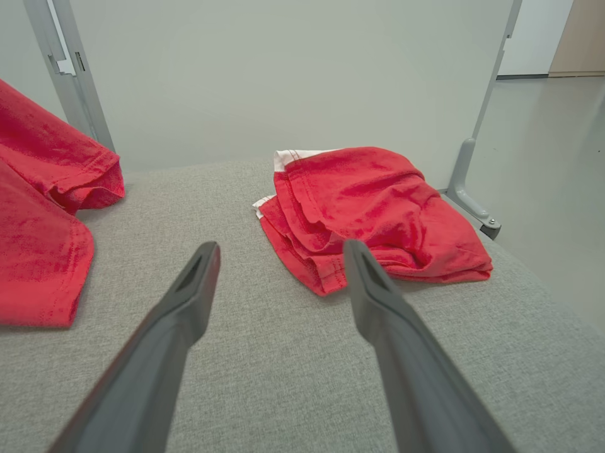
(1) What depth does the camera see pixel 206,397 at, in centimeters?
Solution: 17.7
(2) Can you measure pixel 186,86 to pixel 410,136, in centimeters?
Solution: 60.0
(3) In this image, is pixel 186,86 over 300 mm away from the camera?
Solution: Yep
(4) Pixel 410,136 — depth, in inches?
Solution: 34.8
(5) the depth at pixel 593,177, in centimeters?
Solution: 141.9
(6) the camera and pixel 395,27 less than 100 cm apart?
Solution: Yep
